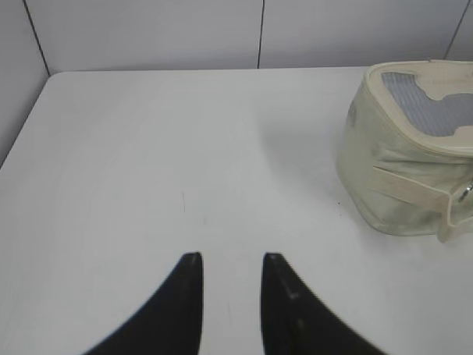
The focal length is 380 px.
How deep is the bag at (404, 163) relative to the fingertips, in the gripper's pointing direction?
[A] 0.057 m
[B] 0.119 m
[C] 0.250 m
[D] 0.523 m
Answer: C
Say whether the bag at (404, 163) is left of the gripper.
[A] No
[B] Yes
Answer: A
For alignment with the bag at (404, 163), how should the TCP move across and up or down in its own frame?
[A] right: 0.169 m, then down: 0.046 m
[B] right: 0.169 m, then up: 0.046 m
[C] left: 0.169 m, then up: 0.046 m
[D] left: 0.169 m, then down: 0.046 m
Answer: A
